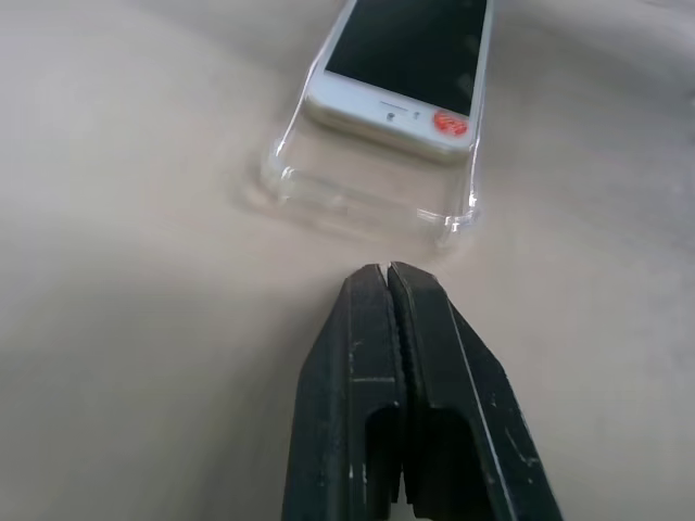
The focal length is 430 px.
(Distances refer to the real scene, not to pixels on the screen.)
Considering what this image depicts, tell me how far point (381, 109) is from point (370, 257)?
4.6cm

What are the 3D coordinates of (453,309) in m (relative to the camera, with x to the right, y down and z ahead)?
(0.018, 0.008, 0.072)

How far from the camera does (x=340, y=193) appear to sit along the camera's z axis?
0.117 m

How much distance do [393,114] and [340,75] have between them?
0.020m

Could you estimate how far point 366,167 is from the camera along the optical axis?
0.403ft

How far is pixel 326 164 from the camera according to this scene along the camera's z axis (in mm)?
121

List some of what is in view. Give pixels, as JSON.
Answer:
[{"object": "clear case", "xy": [365, 202]}, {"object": "phone", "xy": [404, 67]}]

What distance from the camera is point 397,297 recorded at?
2.98 inches

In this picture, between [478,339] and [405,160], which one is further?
[405,160]

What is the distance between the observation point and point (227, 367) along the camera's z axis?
9.0cm

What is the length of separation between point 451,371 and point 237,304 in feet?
0.178

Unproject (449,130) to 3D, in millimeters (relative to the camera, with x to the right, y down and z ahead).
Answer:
(30, -39, 125)

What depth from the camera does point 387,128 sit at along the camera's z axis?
0.122 metres

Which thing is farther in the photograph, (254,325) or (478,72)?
(478,72)

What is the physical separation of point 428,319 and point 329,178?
2.43 inches

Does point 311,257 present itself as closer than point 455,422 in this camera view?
No

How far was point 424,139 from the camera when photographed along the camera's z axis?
122mm

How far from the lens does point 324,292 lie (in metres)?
0.103
